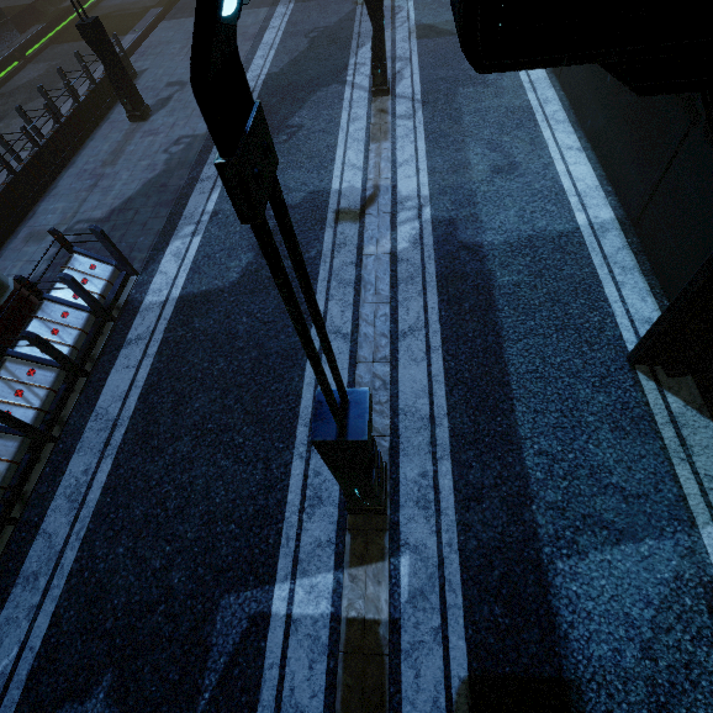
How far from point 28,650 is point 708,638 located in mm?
7662

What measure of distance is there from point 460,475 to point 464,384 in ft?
4.57

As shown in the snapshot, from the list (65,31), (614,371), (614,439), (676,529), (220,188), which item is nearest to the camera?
(676,529)

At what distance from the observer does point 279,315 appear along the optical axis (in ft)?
23.8

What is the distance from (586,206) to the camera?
7.76 meters

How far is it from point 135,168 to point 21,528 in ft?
30.1

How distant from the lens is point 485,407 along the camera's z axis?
5791 mm

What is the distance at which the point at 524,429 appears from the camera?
5.54 meters

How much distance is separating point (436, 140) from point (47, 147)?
34.3ft

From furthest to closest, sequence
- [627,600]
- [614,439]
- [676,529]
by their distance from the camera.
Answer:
[614,439], [676,529], [627,600]

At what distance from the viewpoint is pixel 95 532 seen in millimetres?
5566

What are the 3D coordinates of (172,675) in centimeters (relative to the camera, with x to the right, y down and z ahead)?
(-207, 359, 459)

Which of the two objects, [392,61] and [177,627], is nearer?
[177,627]

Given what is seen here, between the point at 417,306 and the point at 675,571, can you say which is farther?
the point at 417,306

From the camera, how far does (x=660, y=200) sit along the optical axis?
20.9ft

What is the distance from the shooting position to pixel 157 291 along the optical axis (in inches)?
315

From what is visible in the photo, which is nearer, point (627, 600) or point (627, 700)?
point (627, 700)

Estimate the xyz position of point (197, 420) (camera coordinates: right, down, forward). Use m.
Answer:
(-2.49, 1.00, 6.30)

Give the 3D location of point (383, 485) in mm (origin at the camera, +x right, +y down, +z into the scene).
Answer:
(344, 1645, 5100)

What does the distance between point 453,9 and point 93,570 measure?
7.06 metres

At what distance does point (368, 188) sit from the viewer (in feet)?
29.3

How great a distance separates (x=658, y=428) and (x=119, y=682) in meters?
7.33

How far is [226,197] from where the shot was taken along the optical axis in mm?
9453
